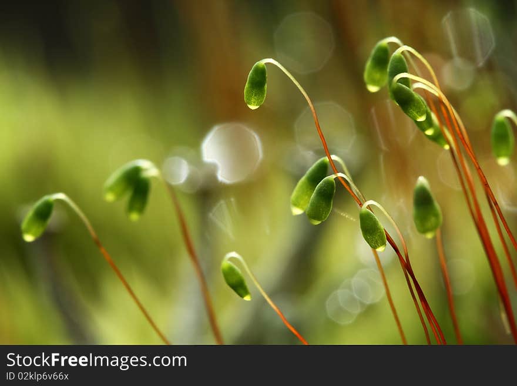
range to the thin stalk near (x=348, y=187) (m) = 0.041
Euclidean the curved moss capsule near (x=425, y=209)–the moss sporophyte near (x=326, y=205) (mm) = 5
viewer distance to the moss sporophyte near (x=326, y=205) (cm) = 3.9
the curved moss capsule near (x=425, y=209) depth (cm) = 3.8
